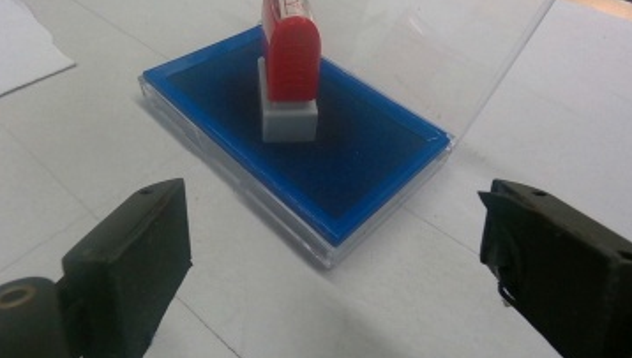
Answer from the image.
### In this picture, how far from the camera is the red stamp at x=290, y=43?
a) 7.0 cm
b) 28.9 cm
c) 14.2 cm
c) 14.2 cm

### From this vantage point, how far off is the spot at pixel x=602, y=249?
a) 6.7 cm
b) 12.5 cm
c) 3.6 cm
a) 6.7 cm

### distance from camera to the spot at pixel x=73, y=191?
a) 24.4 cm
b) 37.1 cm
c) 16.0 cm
c) 16.0 cm

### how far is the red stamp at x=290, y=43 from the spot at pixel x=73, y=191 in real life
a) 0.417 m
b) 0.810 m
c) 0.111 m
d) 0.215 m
c) 0.111 m

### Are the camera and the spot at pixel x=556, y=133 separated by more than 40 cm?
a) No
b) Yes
a) No

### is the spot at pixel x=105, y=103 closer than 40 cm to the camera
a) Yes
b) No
a) Yes

